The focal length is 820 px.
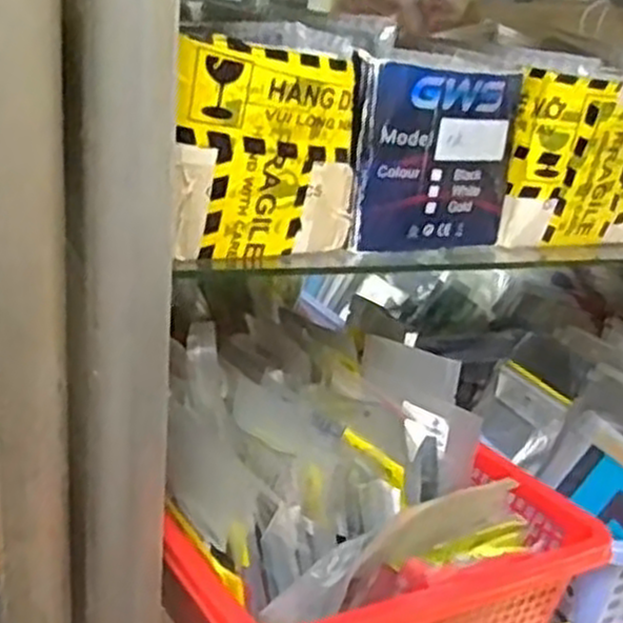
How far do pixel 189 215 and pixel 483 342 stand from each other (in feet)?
1.268

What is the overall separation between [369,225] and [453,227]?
49mm

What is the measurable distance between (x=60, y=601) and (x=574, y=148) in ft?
1.072

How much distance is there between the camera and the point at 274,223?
0.377 meters

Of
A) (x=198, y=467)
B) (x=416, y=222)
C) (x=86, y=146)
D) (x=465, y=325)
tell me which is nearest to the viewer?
(x=86, y=146)

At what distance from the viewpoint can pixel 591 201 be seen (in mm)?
448

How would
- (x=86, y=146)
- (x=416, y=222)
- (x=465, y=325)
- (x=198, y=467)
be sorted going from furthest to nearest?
(x=465, y=325) → (x=416, y=222) → (x=198, y=467) → (x=86, y=146)

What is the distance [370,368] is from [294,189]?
0.156 meters

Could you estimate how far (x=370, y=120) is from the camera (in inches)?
15.06

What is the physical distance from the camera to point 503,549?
1.246 ft

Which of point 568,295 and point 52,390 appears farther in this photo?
point 568,295

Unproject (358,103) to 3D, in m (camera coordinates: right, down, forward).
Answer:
(0.022, -0.096, 0.378)

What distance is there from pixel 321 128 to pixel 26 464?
0.611 ft

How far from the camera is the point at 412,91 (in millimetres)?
381

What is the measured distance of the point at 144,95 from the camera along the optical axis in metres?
0.287

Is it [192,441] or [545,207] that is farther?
[545,207]

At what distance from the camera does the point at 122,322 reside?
12.55 inches

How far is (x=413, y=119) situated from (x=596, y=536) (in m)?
0.227

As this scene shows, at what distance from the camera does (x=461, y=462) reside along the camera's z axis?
0.435 metres

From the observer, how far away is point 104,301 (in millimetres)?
317

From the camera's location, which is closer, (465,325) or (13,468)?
(13,468)

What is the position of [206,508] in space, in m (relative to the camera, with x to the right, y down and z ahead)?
(-0.046, 0.087, 0.365)

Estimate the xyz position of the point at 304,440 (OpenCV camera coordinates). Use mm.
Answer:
(-3, 62, 397)
